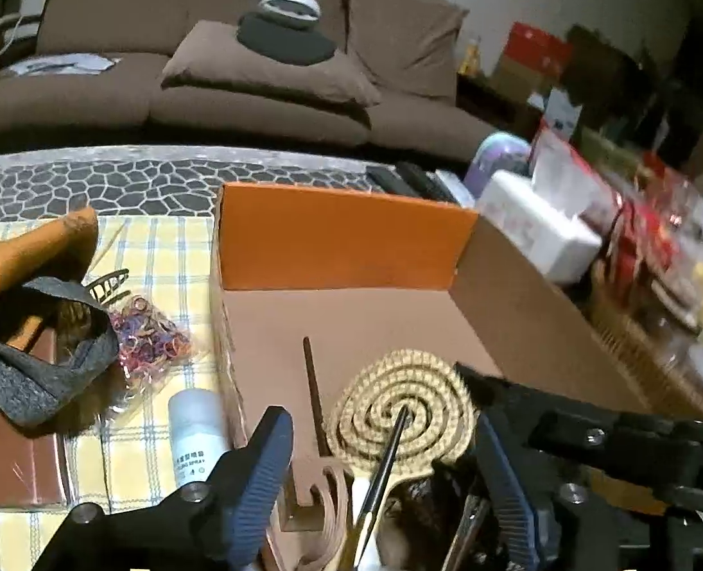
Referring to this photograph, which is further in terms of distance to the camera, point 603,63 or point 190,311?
point 603,63

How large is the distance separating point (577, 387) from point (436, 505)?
154 mm

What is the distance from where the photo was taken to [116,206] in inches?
14.25

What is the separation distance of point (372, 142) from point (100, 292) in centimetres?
97.0

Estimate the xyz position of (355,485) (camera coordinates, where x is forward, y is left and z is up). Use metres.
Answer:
(0.183, -0.001, -0.101)

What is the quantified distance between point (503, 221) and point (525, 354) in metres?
0.257

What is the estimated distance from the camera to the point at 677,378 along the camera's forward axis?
29.0 centimetres

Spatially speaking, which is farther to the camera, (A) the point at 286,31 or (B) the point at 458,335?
(A) the point at 286,31

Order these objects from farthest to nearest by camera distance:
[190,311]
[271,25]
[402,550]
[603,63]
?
[603,63] → [271,25] → [190,311] → [402,550]

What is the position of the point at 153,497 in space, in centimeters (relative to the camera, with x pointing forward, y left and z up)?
(17.1, 10.9, -11.0)

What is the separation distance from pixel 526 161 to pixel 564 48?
1771mm

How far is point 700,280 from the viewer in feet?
1.391

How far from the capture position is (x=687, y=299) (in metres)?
0.339

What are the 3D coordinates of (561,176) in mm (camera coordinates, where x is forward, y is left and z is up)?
(460, -274, 150)

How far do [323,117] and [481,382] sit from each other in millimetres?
885

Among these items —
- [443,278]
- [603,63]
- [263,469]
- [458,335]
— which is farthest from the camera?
[603,63]

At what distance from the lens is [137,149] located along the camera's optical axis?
18.64 inches

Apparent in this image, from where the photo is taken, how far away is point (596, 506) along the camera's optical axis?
57mm

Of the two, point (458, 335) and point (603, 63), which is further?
point (603, 63)

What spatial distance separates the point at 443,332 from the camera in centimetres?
34.8

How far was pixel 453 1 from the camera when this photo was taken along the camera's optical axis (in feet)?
5.247

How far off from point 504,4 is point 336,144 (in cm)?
159.7

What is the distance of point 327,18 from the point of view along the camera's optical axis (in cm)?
129.5
